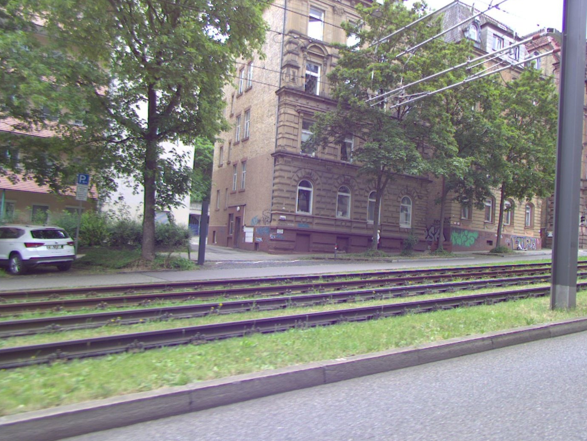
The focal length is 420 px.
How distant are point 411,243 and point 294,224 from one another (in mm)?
9964

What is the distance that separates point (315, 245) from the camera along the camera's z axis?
26447 millimetres

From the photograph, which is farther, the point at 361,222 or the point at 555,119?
the point at 361,222

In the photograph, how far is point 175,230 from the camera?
15819 millimetres

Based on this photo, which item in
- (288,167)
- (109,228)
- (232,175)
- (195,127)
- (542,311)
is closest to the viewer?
(542,311)

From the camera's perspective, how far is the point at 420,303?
24.6 ft

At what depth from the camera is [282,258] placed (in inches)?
792

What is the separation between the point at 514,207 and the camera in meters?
36.9

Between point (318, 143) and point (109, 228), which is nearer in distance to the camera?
point (109, 228)

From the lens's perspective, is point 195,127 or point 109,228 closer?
point 195,127

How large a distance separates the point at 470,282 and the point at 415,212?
21.1m

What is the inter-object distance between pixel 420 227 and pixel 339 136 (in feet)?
34.3

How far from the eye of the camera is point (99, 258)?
16.0 m

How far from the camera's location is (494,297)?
864cm

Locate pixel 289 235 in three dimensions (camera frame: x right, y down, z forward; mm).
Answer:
(-234, 868, 25470)

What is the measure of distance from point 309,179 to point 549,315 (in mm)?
20790

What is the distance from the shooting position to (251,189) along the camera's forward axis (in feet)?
94.1

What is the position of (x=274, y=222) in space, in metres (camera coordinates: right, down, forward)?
(-1.16, 0.12, 25.09)

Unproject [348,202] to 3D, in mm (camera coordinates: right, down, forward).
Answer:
(3680, -1149, 27971)

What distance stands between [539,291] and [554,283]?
180 cm

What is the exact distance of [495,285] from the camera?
10448 mm

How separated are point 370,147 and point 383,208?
944cm

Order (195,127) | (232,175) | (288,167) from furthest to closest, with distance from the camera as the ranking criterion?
(232,175)
(288,167)
(195,127)
